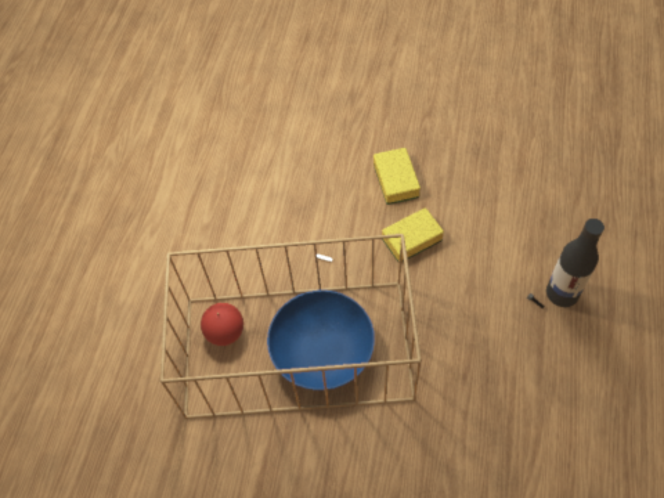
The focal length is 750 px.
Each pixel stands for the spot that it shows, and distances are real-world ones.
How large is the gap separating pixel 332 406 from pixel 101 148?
76.0cm

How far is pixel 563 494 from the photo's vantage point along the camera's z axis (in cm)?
121.1

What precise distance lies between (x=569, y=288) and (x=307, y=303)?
0.460 m

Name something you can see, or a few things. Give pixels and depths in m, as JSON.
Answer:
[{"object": "bowl", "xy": [320, 338], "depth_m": 1.360}, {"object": "sponge", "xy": [396, 176], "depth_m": 1.493}, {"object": "bottle", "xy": [576, 266], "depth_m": 1.252}]

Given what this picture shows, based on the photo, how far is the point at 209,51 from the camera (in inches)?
68.41

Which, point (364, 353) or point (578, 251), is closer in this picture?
point (578, 251)

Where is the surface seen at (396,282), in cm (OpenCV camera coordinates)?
(12.0, 6.3, 140.6)

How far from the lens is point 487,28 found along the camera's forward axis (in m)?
1.737

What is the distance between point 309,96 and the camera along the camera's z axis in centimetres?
165.6

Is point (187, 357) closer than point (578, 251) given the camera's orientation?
No

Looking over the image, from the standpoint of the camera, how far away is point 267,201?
1.519m

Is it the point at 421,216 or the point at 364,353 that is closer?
the point at 364,353

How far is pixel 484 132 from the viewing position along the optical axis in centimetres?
158.4

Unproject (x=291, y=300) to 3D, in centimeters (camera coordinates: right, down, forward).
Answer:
(-7.3, 9.3, 134.8)

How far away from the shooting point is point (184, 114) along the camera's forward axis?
1645mm

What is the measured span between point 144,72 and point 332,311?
2.480ft

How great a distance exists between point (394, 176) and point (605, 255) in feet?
1.395

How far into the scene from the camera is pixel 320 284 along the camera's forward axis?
54.51 inches
